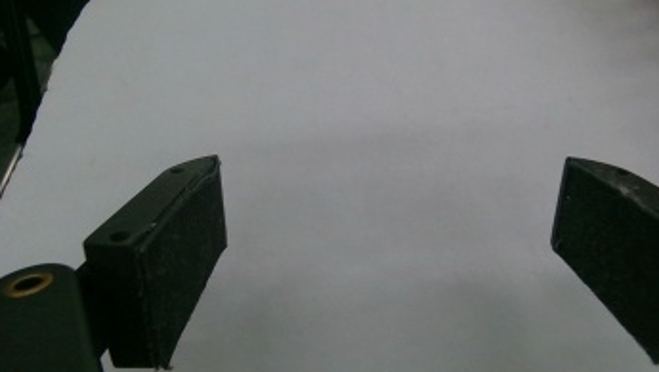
> How far from the camera would you say the point at (260,197) is? In centimetres, please. Digits only.
15.3
> Is the point at (386,260) located more distant from the camera compared to the point at (258,105)? Reply YES or NO.
NO
> From where this photo was taken, how far away is the point at (421,203)? In centimetres, please. Digits only.
14.5
> Next, the distance between the point at (386,260) and the point at (352,29). In centimetres, please. Digits only.
12.3
> I'd like the distance from the camera to the point at (180,136). In centimetres, please. Digits only.
17.4
